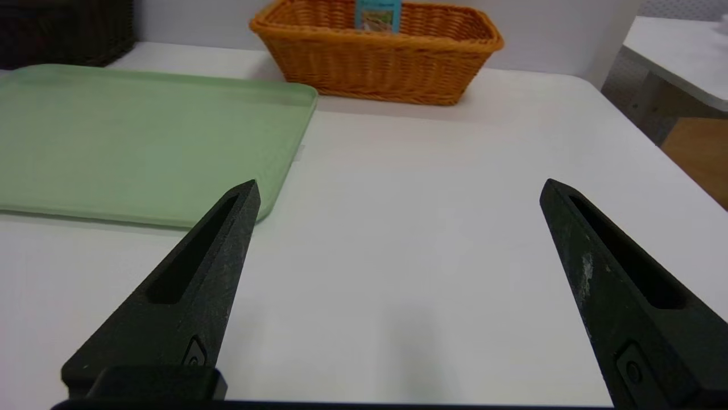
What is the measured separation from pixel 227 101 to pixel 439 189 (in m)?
0.280

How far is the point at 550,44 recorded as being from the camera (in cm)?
57.5

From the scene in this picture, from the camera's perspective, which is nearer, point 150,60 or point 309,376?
point 309,376

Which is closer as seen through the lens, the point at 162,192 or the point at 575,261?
the point at 575,261

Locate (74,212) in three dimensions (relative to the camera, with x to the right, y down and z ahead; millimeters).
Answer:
(-223, 3, 279)

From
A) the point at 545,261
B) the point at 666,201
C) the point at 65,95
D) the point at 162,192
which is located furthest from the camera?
the point at 65,95

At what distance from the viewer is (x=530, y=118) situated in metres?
0.463

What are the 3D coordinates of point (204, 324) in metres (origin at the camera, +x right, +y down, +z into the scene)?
(-0.035, 0.025, 0.079)

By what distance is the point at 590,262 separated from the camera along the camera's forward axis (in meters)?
0.090

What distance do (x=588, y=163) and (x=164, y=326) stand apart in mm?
424

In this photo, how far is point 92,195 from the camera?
0.299 metres

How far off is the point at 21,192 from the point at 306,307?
0.262m

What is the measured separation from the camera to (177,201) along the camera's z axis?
0.299 m

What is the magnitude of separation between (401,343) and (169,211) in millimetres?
205

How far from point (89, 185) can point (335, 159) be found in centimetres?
21.2

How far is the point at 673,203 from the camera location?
34.0cm

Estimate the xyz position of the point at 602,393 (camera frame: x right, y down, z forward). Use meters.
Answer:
(0.128, 0.101, 0.199)

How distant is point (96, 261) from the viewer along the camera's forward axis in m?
0.249

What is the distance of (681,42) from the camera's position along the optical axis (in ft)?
2.670

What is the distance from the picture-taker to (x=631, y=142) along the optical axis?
0.431 meters

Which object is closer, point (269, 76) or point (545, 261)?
point (545, 261)

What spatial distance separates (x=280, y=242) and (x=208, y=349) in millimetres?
195

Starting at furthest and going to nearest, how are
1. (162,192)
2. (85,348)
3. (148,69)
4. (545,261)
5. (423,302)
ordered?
(148,69) > (162,192) > (545,261) > (423,302) > (85,348)
